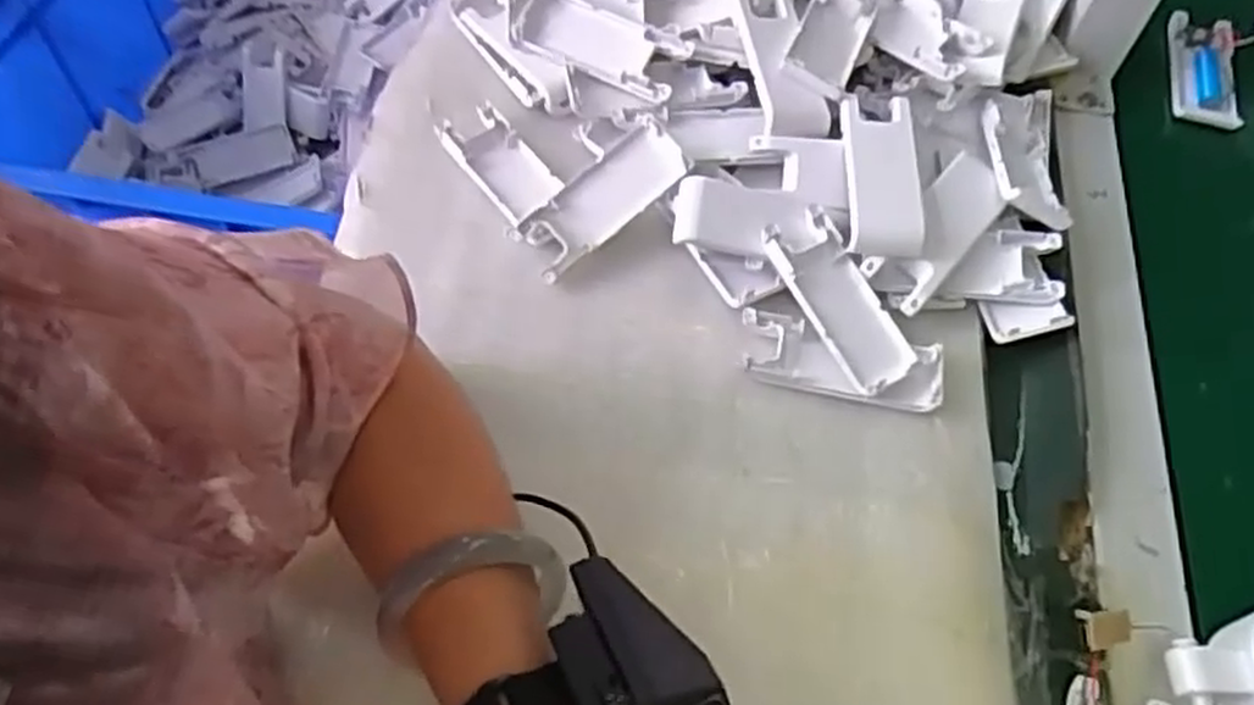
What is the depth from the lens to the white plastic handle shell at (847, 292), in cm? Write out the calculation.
Edge pixels: (776, 225), (884, 391)
True span parallel to the image plane ≈ 10.3 cm
Apparent span = √((884 − 776)² + (391 − 225)²) = 198 px
Focal length ≈ 920 px
Distance = focal length × true span / apparent span = 920 × 10.3 / 198 = 47.9 cm
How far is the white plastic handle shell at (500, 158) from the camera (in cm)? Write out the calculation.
Edge pixels: (441, 121), (529, 219)
True span parallel to the image plane ≈ 7.6 cm
Apparent span = √((529 − 441)² + (219 − 121)²) = 132 px
Distance = focal length × true span / apparent span = 920 × 7.6 / 132 = 53.0 cm
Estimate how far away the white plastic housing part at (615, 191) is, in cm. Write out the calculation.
Edge pixels: (543, 276), (685, 157)
True span parallel to the image plane ≈ 10.2 cm
Apparent span = √((685 − 543)² + (276 − 157)²) = 185 px
Distance = focal length × true span / apparent span = 920 × 10.2 / 185 = 50.7 cm
